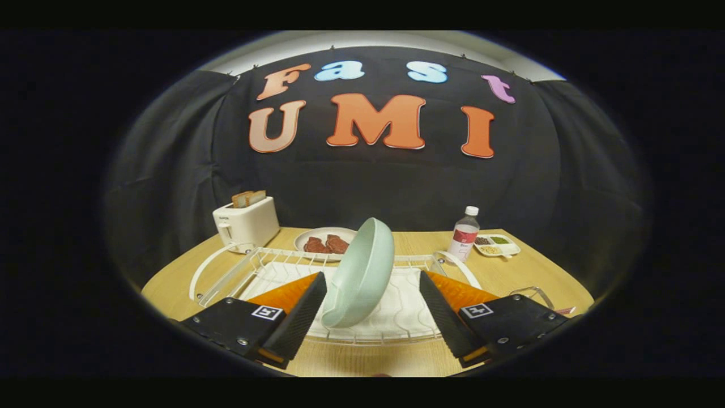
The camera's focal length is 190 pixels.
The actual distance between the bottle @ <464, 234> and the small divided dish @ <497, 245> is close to 24 cm.
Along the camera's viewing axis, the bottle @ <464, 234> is 37 cm out.
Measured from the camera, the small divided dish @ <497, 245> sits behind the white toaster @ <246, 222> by 8 cm.
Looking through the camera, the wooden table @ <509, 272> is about 35 cm away.
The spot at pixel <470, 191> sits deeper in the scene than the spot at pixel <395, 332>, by 41 cm.
